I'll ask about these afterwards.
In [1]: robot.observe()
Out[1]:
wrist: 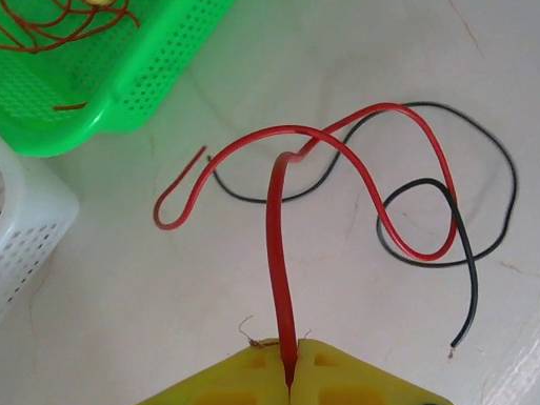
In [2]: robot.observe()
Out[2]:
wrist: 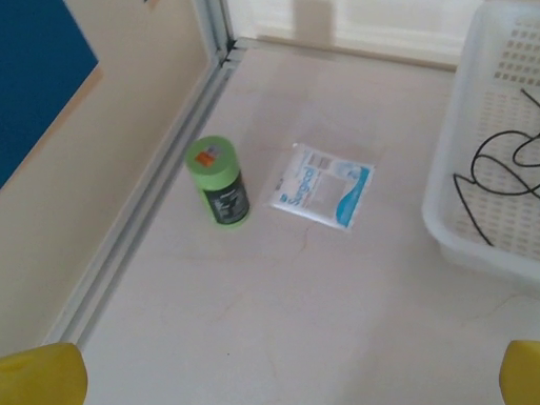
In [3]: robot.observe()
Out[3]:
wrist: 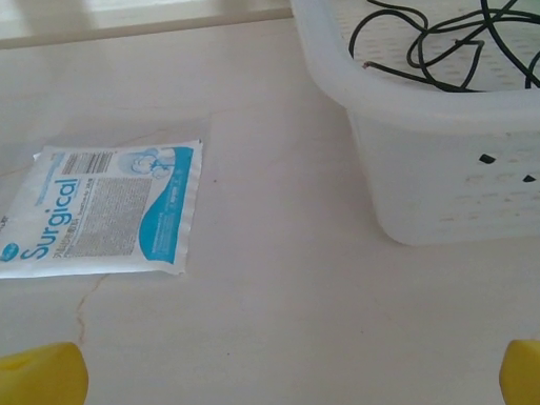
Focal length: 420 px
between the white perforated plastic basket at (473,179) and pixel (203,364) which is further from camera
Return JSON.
{"result": "pixel (203,364)"}
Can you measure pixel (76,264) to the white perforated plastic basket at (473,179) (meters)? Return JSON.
{"result_m": 0.175}
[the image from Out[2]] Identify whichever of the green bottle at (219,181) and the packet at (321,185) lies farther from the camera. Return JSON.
{"result": "packet"}
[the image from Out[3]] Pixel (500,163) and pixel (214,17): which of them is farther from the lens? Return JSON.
{"result": "pixel (214,17)"}
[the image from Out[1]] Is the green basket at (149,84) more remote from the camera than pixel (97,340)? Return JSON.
{"result": false}
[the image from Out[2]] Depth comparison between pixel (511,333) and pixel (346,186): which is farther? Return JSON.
{"result": "pixel (346,186)"}
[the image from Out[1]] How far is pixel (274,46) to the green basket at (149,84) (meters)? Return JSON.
{"result_m": 0.101}
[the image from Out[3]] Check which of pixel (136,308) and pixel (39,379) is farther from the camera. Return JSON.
{"result": "pixel (136,308)"}
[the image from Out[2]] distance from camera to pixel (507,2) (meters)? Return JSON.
{"result_m": 0.480}
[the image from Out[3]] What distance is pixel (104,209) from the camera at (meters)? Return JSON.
{"result_m": 0.221}
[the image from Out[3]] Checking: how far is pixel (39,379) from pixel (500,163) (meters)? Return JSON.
{"result_m": 0.140}
